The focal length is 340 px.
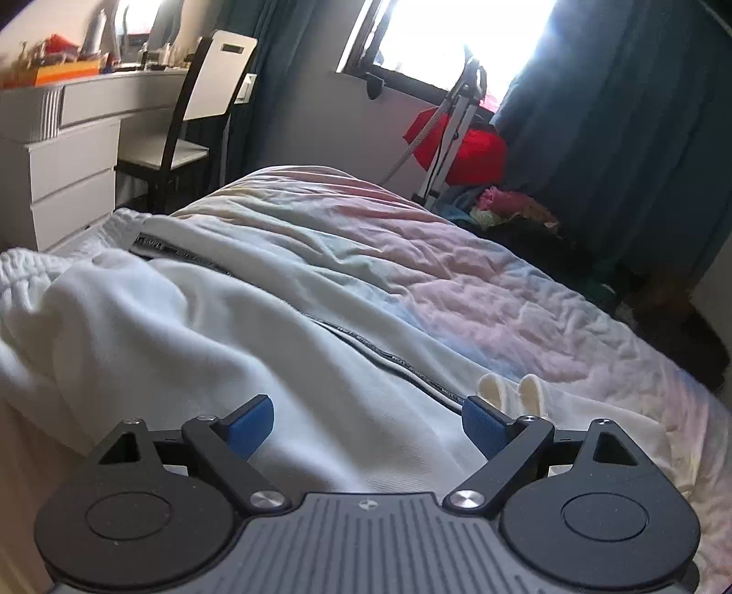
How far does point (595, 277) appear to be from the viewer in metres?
1.22

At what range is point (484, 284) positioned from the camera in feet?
1.78

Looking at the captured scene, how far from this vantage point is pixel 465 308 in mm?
466

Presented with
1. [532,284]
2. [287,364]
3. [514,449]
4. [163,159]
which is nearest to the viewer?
[514,449]

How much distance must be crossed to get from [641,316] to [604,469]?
5.620ft

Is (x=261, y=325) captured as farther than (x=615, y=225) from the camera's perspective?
No

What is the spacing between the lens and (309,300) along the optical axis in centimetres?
32.0

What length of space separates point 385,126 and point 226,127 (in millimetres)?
797

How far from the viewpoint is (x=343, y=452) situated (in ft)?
0.63

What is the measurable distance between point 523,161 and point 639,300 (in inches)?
34.95

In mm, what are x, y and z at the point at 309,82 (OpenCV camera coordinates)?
(-330, -1301, 1509)

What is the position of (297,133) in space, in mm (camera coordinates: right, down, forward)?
(-406, -1043, 1665)

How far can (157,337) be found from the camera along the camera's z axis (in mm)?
165

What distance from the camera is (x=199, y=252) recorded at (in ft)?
0.92

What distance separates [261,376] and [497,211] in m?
1.36

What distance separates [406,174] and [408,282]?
1.34 meters

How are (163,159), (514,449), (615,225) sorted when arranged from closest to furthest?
1. (514,449)
2. (163,159)
3. (615,225)

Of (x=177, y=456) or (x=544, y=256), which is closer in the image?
(x=177, y=456)

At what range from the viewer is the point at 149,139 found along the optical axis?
107.7 centimetres

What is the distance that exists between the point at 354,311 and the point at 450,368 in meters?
0.11

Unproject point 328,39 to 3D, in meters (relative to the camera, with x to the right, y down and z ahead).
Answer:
(-0.225, -1.524, 1.365)

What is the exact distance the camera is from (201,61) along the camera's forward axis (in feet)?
2.61

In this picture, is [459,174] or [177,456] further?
[459,174]
